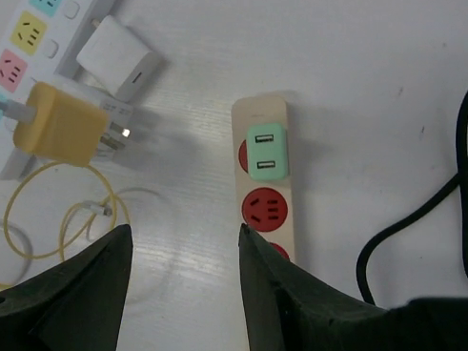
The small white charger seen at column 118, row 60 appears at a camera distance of 337 mm.
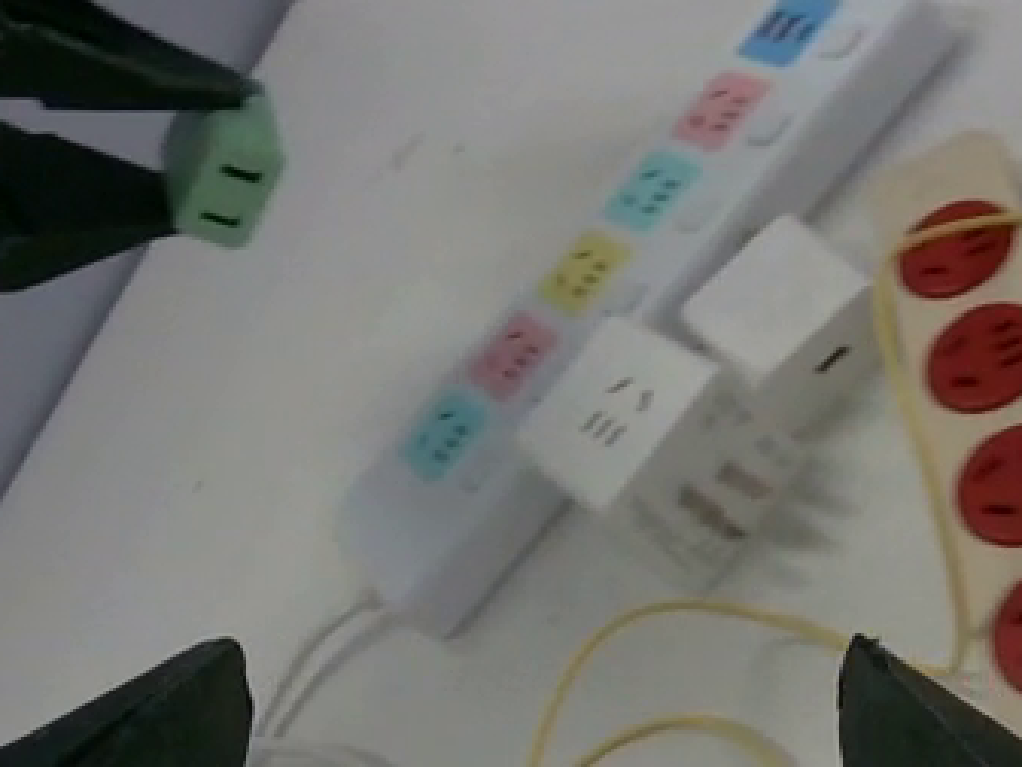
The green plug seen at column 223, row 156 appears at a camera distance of 375 mm.
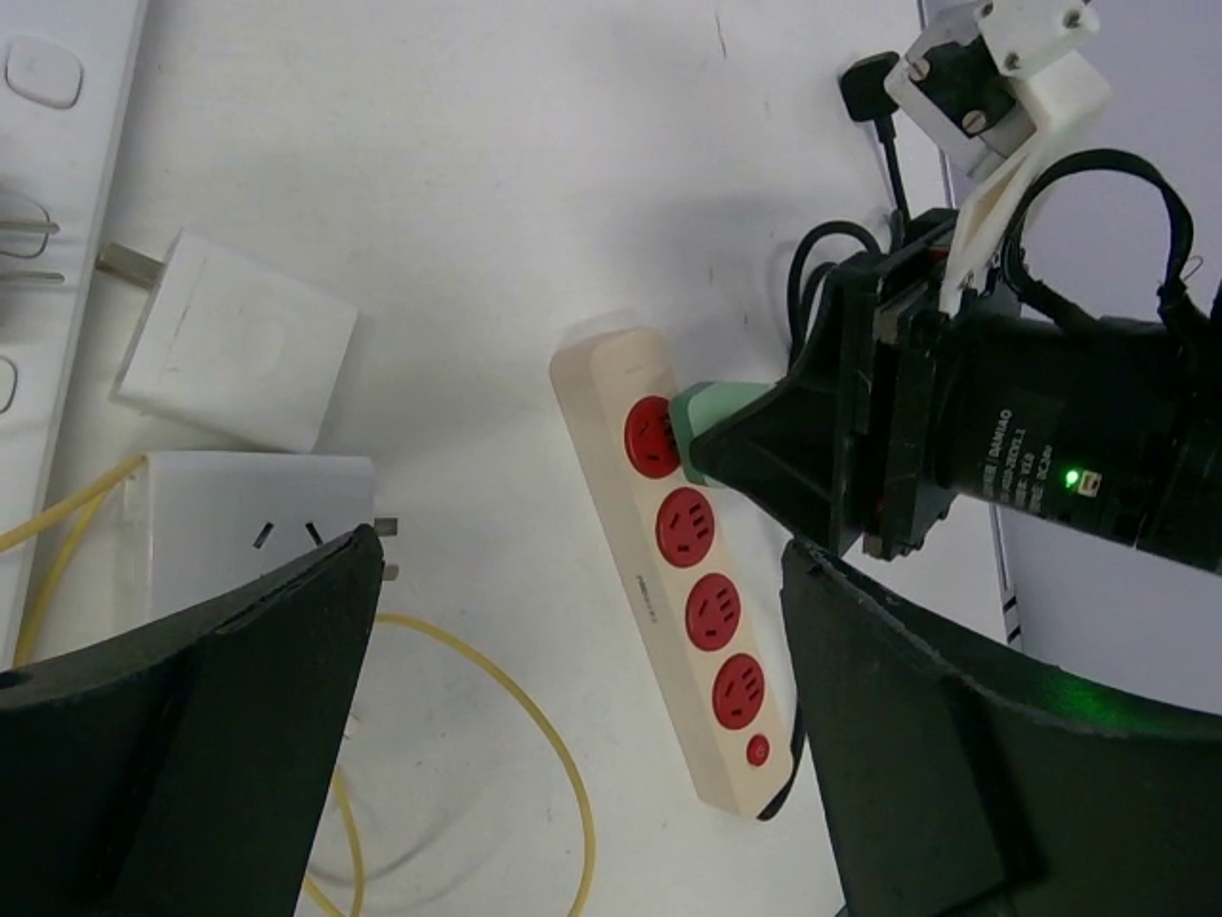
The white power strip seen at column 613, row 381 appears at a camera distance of 321 mm.
